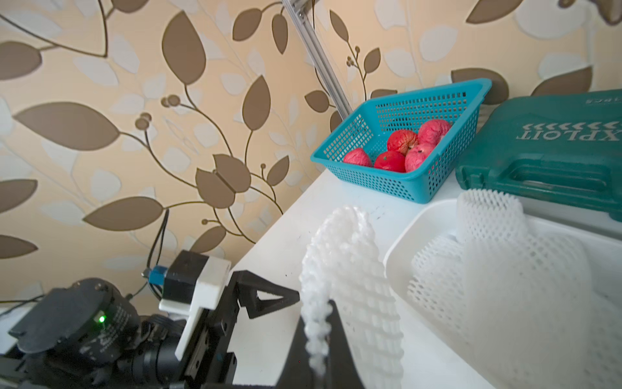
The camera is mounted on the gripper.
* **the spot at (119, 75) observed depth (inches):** 19.9
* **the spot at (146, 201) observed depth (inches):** 23.0
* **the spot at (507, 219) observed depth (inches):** 9.7
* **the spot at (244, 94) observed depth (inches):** 25.4
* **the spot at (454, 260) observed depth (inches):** 11.4
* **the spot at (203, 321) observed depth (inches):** 9.3
